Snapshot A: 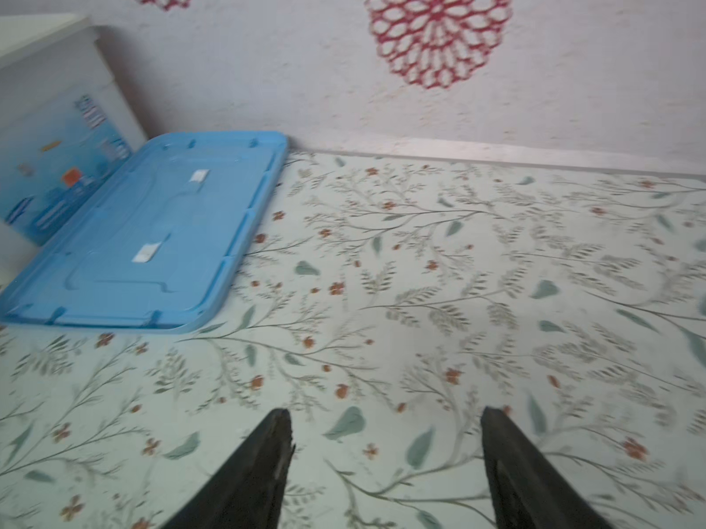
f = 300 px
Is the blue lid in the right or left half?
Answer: left
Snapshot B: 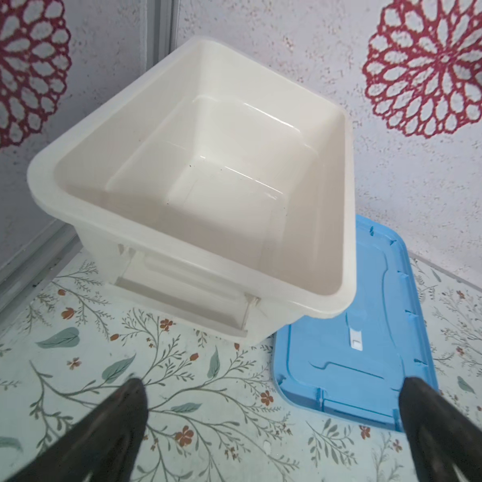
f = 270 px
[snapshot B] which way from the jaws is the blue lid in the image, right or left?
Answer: right
